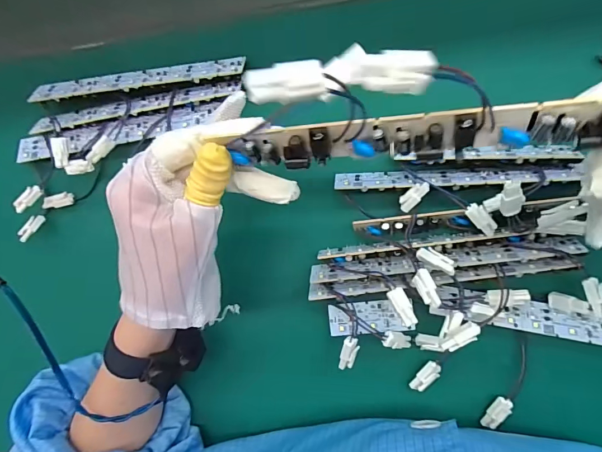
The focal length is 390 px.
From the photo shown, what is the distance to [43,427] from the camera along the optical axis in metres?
0.279

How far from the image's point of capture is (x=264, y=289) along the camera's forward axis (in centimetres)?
33.9

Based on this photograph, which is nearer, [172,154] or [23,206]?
[172,154]

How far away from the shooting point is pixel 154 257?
0.209 metres

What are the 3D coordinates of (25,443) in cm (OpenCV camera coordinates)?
(-18.7, 14.8, 26.5)

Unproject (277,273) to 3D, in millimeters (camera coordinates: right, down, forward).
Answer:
(-21, 41, 340)

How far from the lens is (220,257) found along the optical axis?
32.5 cm

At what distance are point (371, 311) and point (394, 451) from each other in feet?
0.332

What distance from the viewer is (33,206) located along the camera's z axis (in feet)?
1.103

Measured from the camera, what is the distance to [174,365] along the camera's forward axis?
26.9 cm

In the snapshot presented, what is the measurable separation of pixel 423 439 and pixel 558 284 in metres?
0.152

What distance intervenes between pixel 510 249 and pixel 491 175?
56 millimetres

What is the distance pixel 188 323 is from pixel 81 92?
231 mm

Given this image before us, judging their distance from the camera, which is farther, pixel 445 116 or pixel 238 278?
pixel 238 278

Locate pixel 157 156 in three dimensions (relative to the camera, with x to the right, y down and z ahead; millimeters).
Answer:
(-73, -35, 198)

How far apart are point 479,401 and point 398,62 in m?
0.282

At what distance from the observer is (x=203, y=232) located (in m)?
0.209

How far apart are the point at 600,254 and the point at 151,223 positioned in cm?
29.4

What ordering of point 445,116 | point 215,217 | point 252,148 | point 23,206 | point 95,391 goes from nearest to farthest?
1. point 445,116
2. point 252,148
3. point 215,217
4. point 95,391
5. point 23,206

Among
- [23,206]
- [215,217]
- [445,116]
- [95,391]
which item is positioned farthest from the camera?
[23,206]

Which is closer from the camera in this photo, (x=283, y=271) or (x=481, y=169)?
(x=481, y=169)

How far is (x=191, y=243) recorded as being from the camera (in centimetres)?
20.7

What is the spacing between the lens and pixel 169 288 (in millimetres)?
216
